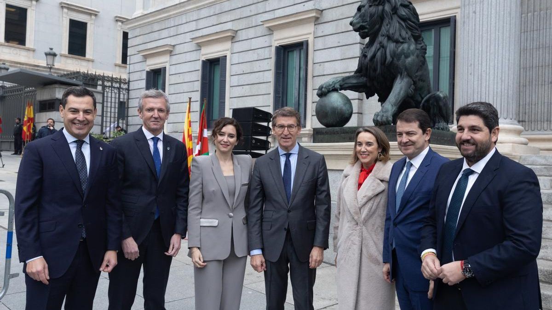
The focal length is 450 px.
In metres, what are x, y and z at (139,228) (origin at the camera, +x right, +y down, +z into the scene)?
(-1.16, 0.62, 3.81)

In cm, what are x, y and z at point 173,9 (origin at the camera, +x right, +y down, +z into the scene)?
(-491, -695, 2155)

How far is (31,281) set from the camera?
320cm

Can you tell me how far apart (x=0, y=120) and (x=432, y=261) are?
22986 millimetres

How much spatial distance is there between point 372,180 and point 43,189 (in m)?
2.53

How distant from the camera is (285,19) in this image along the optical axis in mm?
16719

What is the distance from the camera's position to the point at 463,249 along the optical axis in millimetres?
2771

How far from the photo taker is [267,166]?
3982 mm

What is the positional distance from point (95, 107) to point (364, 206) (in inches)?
90.5

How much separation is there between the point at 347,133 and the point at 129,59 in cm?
2010

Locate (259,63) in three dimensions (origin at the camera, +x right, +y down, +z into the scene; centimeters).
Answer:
(-67, -365, 1789)

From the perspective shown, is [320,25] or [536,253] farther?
[320,25]

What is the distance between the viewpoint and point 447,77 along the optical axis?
13.2m

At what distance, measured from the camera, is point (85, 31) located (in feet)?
125

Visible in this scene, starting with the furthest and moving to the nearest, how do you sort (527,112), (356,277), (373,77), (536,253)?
(527,112)
(373,77)
(356,277)
(536,253)

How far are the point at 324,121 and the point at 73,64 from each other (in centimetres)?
3558

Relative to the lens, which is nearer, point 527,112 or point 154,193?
point 154,193

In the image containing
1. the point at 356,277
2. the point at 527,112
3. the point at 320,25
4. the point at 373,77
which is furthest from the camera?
the point at 320,25

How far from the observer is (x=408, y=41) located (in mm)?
6270

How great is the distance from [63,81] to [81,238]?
60.9 feet

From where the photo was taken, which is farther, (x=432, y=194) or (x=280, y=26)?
(x=280, y=26)

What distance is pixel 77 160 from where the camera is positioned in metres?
3.39

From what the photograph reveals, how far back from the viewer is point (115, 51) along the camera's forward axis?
39938 mm
